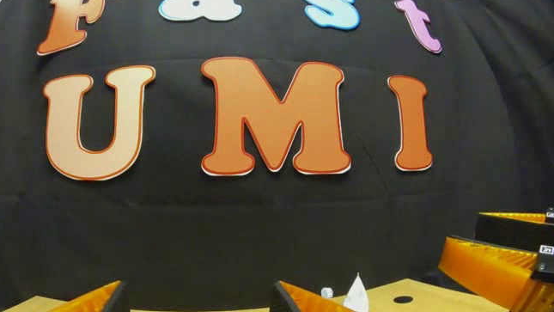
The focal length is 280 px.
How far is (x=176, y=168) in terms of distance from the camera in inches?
23.79

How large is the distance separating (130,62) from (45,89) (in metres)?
0.254

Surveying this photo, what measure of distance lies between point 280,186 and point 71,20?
2.732 feet

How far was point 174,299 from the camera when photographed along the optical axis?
22.53 inches

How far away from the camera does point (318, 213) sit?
69.7cm

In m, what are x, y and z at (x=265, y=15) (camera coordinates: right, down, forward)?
(-0.003, -0.476, 0.736)

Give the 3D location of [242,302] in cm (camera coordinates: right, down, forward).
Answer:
(-6.5, 43.3, 62.7)

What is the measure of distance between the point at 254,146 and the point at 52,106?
54.2 centimetres

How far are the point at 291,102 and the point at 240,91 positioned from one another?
13.1 cm

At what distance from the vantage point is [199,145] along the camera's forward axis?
0.627 metres

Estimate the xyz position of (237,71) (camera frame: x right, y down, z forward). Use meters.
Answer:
(-0.090, -0.242, 0.663)

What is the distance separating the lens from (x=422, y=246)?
2.475 ft

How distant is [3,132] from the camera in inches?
18.31

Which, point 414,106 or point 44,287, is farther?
point 414,106

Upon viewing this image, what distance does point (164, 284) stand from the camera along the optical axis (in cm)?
56.8

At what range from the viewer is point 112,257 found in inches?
21.04

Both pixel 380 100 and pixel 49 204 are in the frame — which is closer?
pixel 49 204

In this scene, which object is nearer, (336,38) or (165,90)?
(165,90)

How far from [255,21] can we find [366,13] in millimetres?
421

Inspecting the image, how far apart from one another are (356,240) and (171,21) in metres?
0.863

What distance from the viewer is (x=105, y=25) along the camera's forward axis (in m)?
0.588
